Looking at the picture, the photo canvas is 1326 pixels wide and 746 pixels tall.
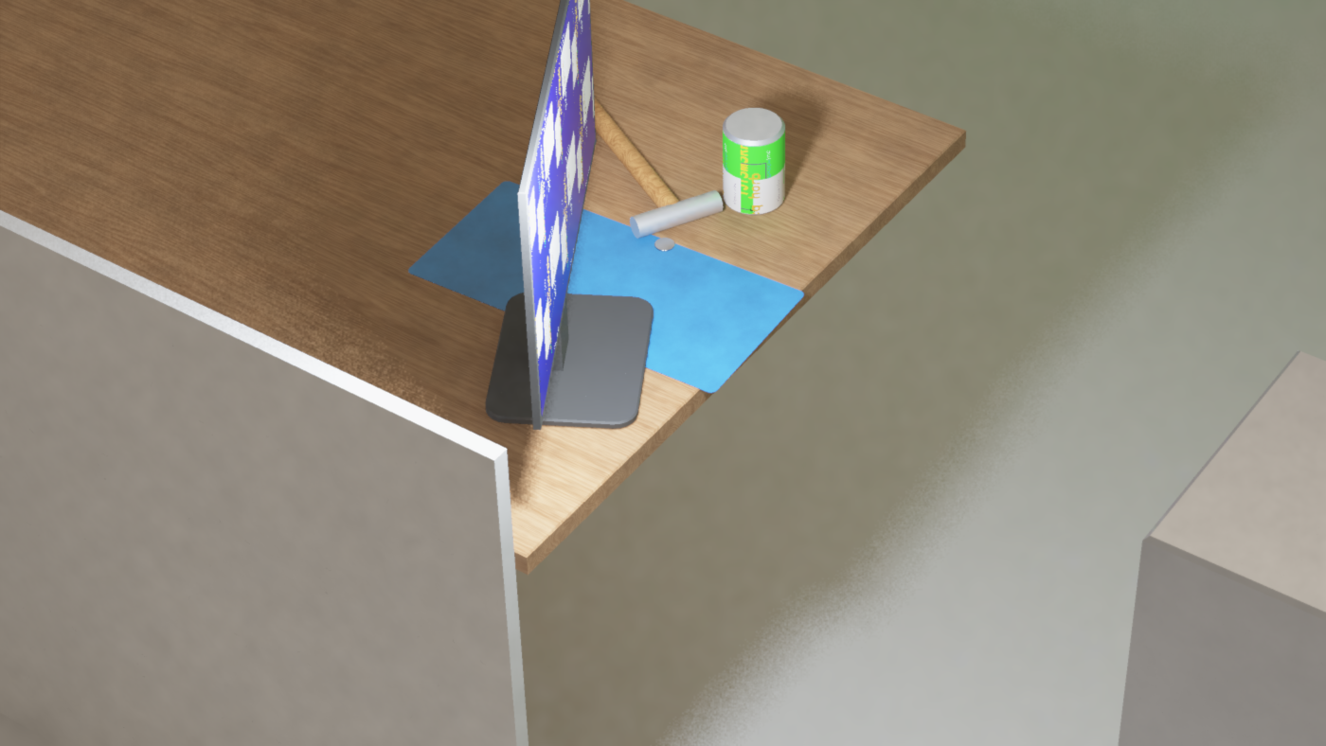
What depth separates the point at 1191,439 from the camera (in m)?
4.330

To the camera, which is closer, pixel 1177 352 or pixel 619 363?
pixel 619 363

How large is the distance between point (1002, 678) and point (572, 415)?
965mm

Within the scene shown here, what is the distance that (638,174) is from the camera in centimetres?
358.8

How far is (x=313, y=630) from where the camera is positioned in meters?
3.370

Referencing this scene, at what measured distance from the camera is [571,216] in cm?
326.3

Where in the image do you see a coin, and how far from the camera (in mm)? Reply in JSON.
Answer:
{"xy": [664, 244], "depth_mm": 3515}

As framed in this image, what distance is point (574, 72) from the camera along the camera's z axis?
10.582ft

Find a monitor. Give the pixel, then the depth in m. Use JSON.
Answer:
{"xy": [550, 218], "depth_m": 3.085}

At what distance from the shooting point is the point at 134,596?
11.720 ft

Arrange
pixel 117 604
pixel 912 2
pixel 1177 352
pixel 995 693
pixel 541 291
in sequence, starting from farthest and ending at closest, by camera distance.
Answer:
pixel 912 2 → pixel 1177 352 → pixel 995 693 → pixel 117 604 → pixel 541 291

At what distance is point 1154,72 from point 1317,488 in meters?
2.827

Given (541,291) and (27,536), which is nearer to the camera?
(541,291)

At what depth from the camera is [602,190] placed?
3.600 meters

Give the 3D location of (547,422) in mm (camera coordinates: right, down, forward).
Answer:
(-126, 55, 3277)

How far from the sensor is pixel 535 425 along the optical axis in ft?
10.138

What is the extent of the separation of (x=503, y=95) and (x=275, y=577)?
74.2 centimetres

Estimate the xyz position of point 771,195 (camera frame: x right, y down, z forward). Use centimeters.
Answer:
(12.9, -21.1, 354.1)

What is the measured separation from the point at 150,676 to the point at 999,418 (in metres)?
1.363
